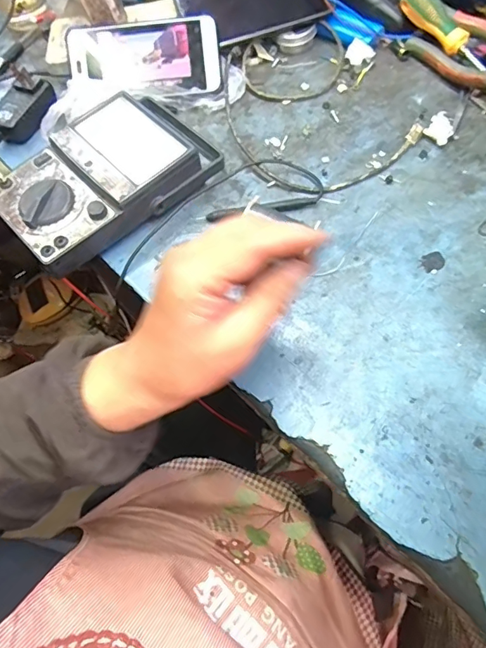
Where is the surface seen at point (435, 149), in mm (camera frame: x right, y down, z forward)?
(185, -167, 444)

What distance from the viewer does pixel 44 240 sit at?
39.3cm

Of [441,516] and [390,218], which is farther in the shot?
[390,218]

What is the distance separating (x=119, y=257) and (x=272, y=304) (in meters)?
0.20

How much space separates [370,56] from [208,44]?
175 mm

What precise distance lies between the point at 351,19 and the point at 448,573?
51.5 centimetres

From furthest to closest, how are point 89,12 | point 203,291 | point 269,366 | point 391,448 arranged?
point 89,12
point 269,366
point 391,448
point 203,291

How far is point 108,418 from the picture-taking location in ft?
1.00

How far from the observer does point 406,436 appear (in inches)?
13.30

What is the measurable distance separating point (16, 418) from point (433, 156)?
1.364 feet

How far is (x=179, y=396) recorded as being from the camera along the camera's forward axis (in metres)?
0.30

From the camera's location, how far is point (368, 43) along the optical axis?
1.632 feet

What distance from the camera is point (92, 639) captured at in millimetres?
222

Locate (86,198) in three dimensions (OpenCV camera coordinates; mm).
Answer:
(-135, -108, 406)

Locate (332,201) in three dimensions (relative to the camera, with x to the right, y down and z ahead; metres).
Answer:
(0.083, -0.112, 0.429)

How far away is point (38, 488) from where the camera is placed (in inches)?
13.40

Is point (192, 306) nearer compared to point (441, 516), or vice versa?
point (192, 306)

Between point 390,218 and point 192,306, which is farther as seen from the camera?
point 390,218

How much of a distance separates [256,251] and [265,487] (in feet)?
0.84

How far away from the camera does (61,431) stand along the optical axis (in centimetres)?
28.5

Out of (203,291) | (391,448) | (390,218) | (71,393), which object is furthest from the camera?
(390,218)

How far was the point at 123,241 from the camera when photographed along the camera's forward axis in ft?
1.40

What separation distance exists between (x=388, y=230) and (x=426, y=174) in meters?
0.07
